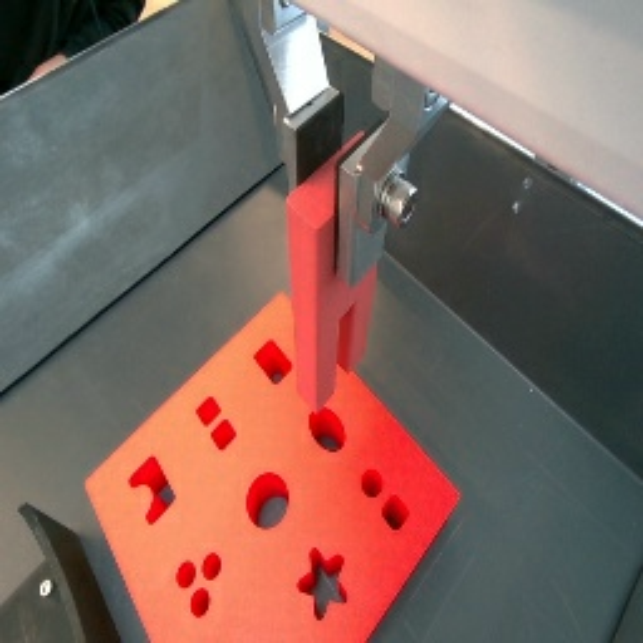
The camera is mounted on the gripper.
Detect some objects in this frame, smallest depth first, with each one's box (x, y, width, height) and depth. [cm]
red board with holes: [88, 296, 369, 347]; 32.1 cm
black plastic bracket: [0, 505, 121, 138]; 33.9 cm

